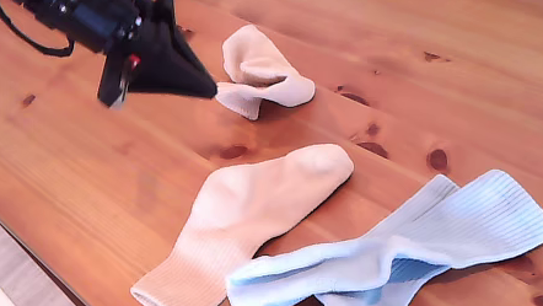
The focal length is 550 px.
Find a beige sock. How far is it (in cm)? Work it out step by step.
Location: (250, 203)
Edge pixels: (203, 187), (260, 245)
Apparent size = sqrt((260 - 203)^2 + (245 - 187)^2) = 81 px
True size ≈ 7.4 cm
Distance from the camera = focal length * true size / apparent size = 550 * 7.4 / 81 = 50.2 cm
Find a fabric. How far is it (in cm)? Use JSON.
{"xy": [366, 277], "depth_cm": 38.9}
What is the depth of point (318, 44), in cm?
61.1
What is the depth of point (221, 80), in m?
0.613
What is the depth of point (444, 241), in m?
0.429
